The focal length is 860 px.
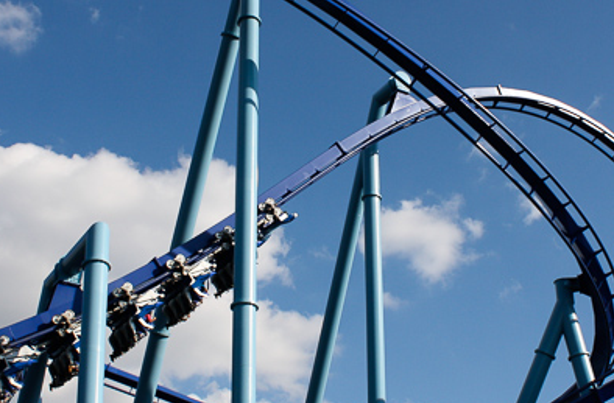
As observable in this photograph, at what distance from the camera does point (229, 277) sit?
40.4ft

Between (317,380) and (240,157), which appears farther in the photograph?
(317,380)

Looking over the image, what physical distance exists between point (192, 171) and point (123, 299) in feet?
7.03

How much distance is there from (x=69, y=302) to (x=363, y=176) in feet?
17.1

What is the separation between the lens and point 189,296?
11.8m

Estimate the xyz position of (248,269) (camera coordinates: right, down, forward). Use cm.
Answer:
(-67, 79, 983)

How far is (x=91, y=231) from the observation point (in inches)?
393

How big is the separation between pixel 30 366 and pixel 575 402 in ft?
23.0

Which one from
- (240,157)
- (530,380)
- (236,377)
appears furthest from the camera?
(530,380)

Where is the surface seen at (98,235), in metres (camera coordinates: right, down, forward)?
(-2.42, 0.40, 9.90)

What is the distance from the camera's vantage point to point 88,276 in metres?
9.73

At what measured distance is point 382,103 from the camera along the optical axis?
14.9 m

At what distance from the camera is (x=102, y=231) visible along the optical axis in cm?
996

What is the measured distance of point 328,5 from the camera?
12698mm

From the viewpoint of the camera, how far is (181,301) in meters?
11.8

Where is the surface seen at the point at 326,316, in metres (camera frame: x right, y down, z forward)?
(0.30, 1.79, 13.40)

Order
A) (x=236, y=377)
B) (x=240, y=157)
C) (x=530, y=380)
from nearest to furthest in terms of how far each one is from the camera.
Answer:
(x=236, y=377) < (x=240, y=157) < (x=530, y=380)

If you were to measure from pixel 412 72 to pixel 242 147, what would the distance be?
3583mm

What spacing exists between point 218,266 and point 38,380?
2.90 metres

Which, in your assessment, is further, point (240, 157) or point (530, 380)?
point (530, 380)

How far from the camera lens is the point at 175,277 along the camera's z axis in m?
11.7

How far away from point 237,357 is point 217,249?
9.95ft
